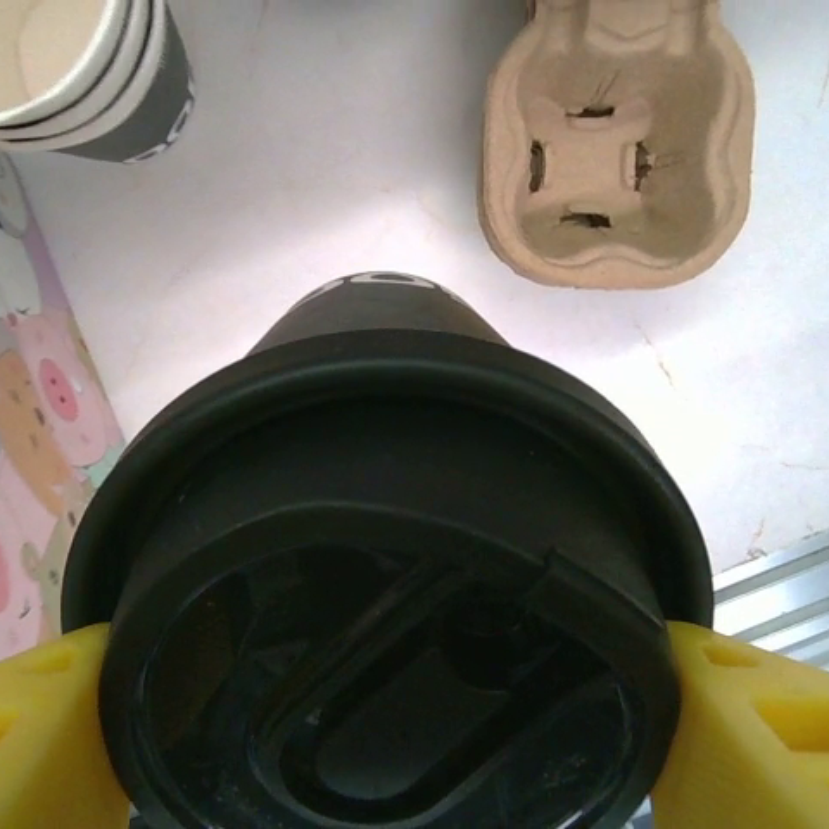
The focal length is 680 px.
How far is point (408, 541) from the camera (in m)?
0.07
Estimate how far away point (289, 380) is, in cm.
7.5
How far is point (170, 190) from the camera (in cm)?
31.6
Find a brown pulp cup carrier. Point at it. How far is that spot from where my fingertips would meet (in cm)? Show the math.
Where the fingertips would meet: pixel (390, 666), depth: about 9.4 cm
Brown pulp cup carrier: pixel (622, 99), depth: about 29.5 cm
Ahead = object depth - fingertip depth = 29.5 - 9.4 = 20.1 cm
Right of the fingertips: about 10.5 cm
Down from the fingertips: about -17.2 cm
Distance = sqrt(ahead^2 + right^2 + down^2) = sqrt(20.1^2 + 10.5^2 + (-17.2)^2) = 28.5 cm
